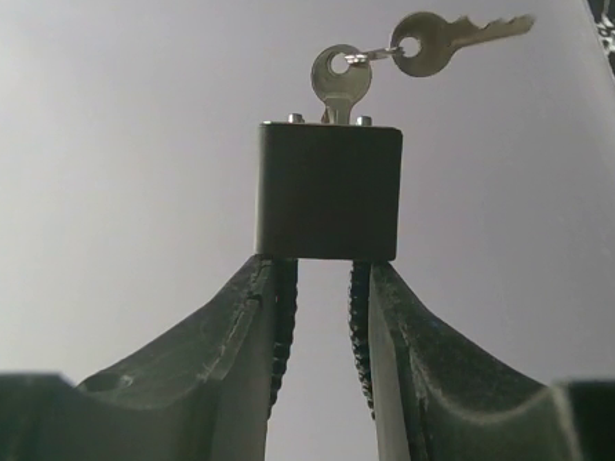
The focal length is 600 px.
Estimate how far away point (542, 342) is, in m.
0.764
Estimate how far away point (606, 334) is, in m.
0.767
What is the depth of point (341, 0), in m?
0.894
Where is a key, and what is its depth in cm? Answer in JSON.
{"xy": [342, 87], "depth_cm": 14.0}
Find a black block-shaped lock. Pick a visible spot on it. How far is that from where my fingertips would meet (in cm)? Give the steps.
Where the fingertips would meet: pixel (320, 267), depth ≈ 14.9 cm
Black block-shaped lock: pixel (330, 166), depth ≈ 13.5 cm
Ahead = object depth − fingertip depth = 13.5 − 14.9 = -1.4 cm
Right of the fingertips ≈ 0.2 cm
Down from the fingertips ≈ -2.4 cm
Distance = √(ahead² + right² + down²) = √((-1.4)² + 0.2² + (-2.4)²) = 2.8 cm
